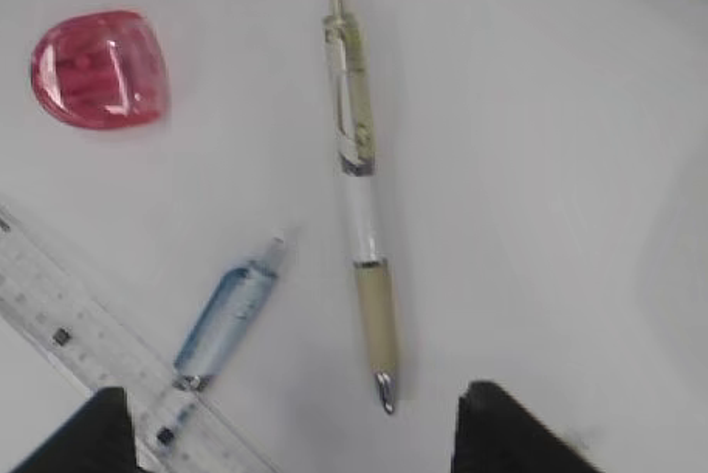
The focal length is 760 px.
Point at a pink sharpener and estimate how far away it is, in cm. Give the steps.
Pixel: (103, 70)
Endpoints: (32, 80), (164, 63)
Apparent span = sqrt((164 - 32)^2 + (80 - 63)^2) = 133 px
Physical span ≈ 4.4 cm
Distance = focal length * physical span / apparent span = 760 * 4.4 / 133 = 25.1 cm
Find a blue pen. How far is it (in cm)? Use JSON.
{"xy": [234, 321], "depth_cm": 26.9}
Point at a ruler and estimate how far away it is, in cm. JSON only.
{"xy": [116, 368], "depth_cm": 28.0}
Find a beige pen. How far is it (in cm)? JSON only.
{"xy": [361, 200], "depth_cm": 26.5}
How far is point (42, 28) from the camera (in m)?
0.268
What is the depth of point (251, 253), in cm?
27.4
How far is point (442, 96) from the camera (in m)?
0.268
